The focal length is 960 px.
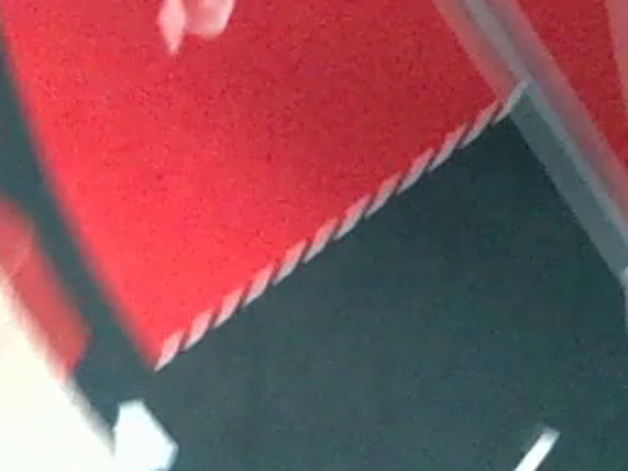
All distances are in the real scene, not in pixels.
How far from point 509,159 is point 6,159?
0.101 metres

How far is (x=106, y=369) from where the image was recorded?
7.61 inches

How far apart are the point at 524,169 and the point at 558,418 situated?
4.9 cm

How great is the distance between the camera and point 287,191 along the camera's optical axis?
0.190 meters

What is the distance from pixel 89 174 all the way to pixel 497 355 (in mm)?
88

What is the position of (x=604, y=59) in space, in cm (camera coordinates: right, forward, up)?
(5.5, 18.8, 3.4)

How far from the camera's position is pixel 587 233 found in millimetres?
190

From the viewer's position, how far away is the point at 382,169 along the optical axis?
0.623ft

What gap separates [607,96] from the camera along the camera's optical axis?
18.8 cm

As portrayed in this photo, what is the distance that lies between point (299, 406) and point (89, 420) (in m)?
0.044

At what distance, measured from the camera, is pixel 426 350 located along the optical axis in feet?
0.631

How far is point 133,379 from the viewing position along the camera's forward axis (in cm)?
19.3

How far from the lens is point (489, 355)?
192mm

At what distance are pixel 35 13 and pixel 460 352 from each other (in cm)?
10.9

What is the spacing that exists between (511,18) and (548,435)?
81 millimetres

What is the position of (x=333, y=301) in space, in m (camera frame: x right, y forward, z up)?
(0.003, 0.192, -0.013)

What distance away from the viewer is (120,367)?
193 mm

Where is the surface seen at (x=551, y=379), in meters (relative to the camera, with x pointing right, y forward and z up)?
(0.045, 0.192, -0.028)
